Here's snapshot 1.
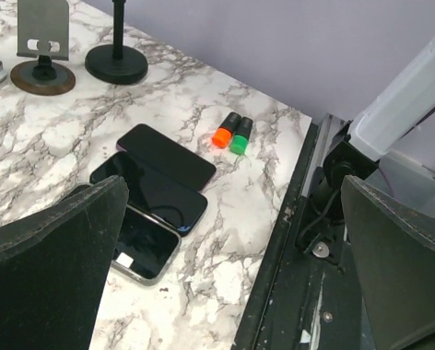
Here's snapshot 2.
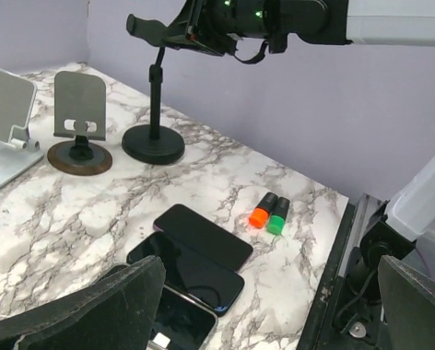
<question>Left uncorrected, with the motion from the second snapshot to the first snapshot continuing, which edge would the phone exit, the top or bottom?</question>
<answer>Top</answer>
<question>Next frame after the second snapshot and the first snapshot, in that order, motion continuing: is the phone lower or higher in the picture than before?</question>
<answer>Higher</answer>
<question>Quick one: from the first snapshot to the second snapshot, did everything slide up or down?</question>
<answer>Down</answer>
